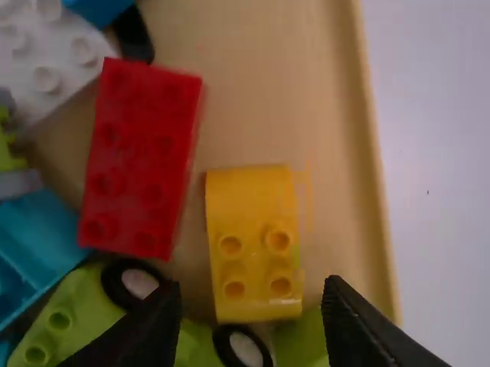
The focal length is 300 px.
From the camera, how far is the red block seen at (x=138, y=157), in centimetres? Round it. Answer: 10 centimetres.
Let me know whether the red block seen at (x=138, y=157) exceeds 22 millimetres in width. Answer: Yep.
